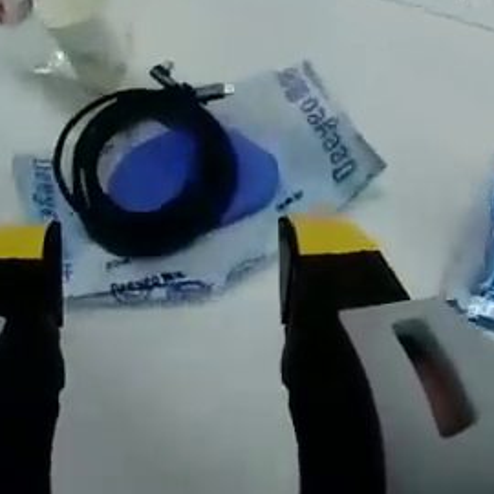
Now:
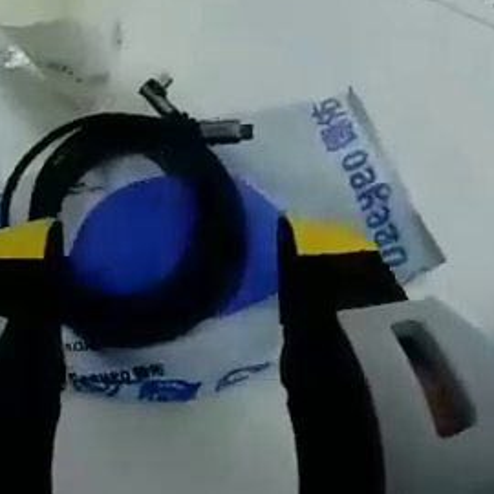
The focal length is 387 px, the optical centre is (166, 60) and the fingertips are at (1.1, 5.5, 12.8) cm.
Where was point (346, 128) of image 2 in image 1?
[302, 85]
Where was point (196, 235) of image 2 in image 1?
[199, 166]
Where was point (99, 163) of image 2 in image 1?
[122, 129]
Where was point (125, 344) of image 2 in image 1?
[153, 255]
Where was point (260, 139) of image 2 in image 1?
[238, 97]
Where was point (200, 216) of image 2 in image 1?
[200, 154]
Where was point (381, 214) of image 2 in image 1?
[334, 140]
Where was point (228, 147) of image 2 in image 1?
[216, 103]
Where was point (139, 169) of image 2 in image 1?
[152, 129]
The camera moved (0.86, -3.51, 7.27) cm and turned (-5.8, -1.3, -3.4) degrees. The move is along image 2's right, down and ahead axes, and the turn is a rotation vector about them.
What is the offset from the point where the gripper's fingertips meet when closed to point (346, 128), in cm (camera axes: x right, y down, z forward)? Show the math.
Same point in image 1: (302, 85)
Lens distortion: large, but it mostly cancels out here
Without the rotation = (302, 85) rotated by (5.8, 1.3, 3.4) degrees = (311, 54)
Disparity in y = 54 - 128 = -74 px
Pixels from centre = 54 - 60 = -6 px
Depth = (focal length · move down - pixels from centre · move ahead) / disparity = (387 · (-3.51) - (-6) · 7.27) / (-74) = (-1358.37 - (-43.62)) / (-74) = -1314.75 / (-74) = 17.8 cm
Right of the camera ≈ 9.1 cm
Down from the camera ≈ 3.4 cm
From the fingertips = (right, down, depth) - fingertips = (9.1, 3.4, 17.8) - (1.1, 5.5, 12.8) = (8.0, -2.1, 5.0) cm
Between the fingers? no
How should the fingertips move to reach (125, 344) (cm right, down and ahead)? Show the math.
Same point in image 1: (153, 255)
Lens distortion: too large to triangulate
Estimated depth ≈ 13.4 cm
Right of the camera ≈ -1.8 cm
Down from the camera ≈ 12.3 cm
From the fingertips = (right, down, depth) - fingertips = (-1.8, 12.3, 13.4) - (1.1, 5.5, 12.8) = (-2.9, 6.8, 0.6) cm
Between the fingers? no
